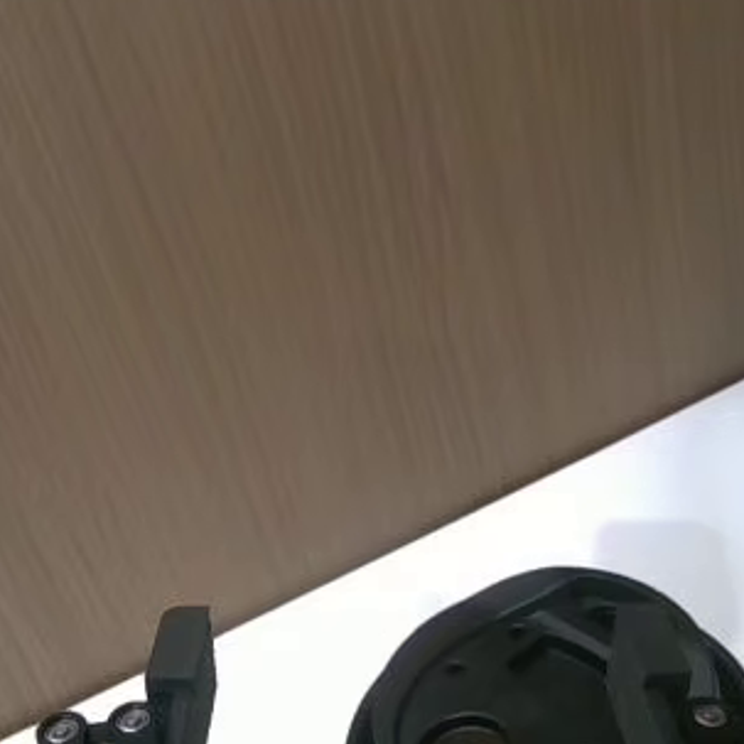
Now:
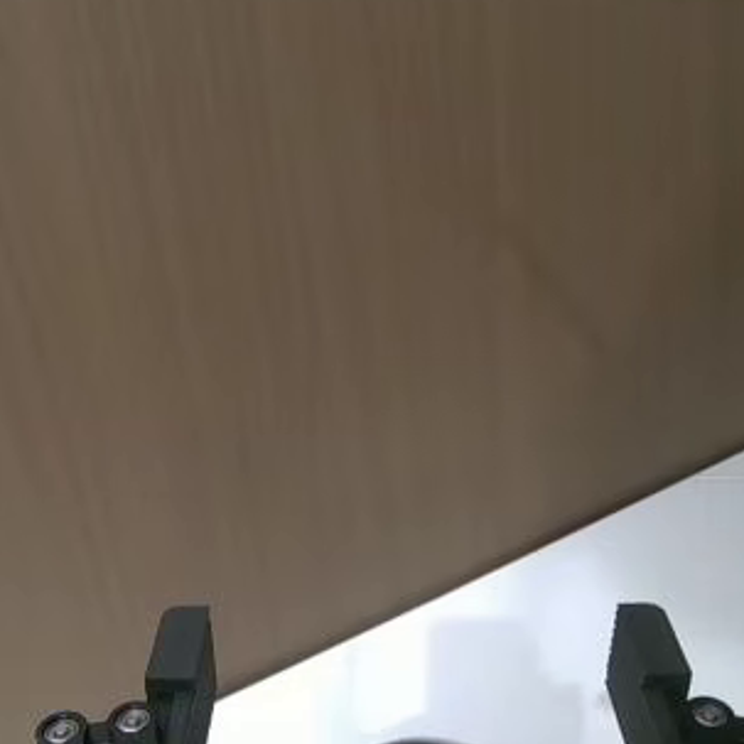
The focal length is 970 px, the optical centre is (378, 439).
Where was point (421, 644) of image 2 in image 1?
[563, 506]
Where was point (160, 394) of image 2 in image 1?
[273, 239]
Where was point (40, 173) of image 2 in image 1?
out of view
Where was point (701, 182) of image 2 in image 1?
out of view
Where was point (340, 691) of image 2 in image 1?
[486, 552]
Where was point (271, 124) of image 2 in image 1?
out of view
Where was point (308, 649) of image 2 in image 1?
[451, 512]
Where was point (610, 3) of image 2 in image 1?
out of view
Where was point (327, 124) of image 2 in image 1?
out of view
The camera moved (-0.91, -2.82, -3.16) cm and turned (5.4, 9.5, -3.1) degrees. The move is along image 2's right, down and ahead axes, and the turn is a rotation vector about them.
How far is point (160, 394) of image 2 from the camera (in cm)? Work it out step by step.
Same point in image 1: (273, 239)
Lens distortion: small
Corrected for the turn = (273, 239) rotated by (-5.4, -9.5, 3.1) degrees = (118, 318)
Disparity in y = 318 - 394 = -76 px
Pixels from centre = 318 - 439 = -121 px
Depth = (focal length * move down - pixels from centre * move ahead) / disparity = (970 * (-2.82) - (-121) * (-3.16)) / (-76) = (-2735.4 - 382.36) / (-76) = -3117.76 / (-76) = 41.0 cm
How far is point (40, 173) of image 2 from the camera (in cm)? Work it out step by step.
Same point in image 1: out of view, so can't triangulate
Depth ~ 35.4 cm
